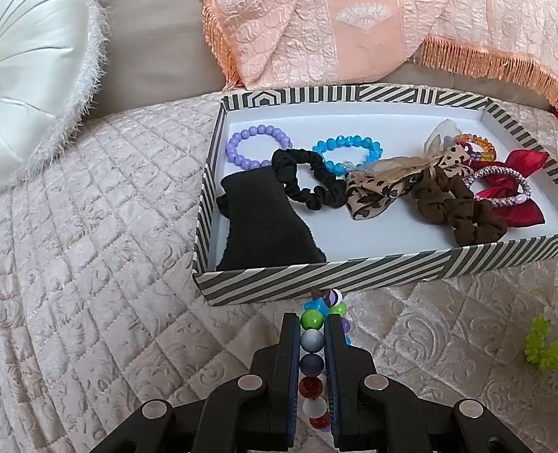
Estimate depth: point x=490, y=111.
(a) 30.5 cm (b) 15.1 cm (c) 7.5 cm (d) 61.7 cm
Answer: (a)
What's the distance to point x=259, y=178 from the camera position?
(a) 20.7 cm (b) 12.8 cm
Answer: (a)
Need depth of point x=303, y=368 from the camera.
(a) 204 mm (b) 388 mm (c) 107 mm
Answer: (c)
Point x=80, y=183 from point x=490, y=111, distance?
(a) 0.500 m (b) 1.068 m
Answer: (a)
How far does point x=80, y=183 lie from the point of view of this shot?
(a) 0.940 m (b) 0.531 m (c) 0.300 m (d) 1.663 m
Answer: (c)
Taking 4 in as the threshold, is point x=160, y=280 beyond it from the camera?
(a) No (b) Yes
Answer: (b)
